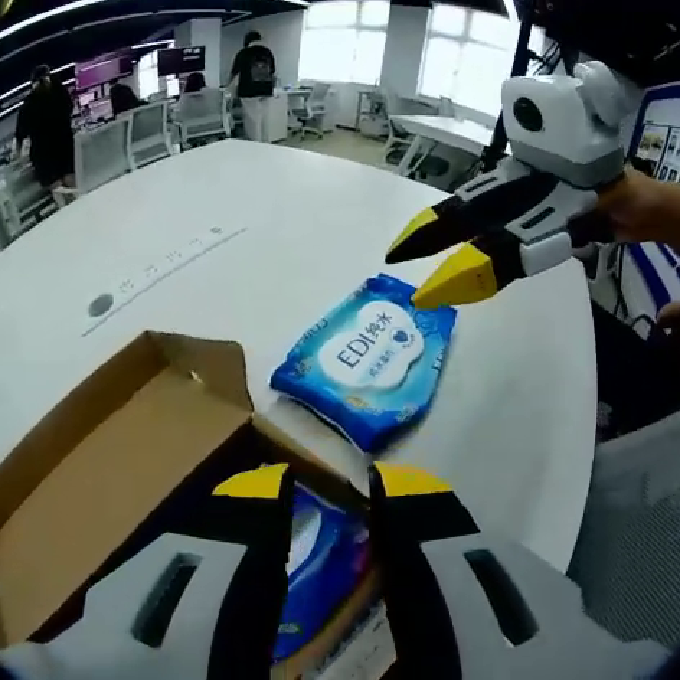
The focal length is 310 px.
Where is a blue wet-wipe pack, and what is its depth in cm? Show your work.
Position in the image: (366, 366)
Edges: (322, 320), (431, 395)
Size in the image = sqrt((431 - 322)**2 + (395 - 320)**2) = 132 px
Actual size ~ 11.7 cm
Distance = focal length * actual size / size in the image = 310 * 11.7 / 132 = 27.5 cm
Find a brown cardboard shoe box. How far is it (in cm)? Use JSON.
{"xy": [113, 470], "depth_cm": 14.4}
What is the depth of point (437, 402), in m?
0.268
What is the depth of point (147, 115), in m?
1.546
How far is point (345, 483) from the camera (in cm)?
13.4
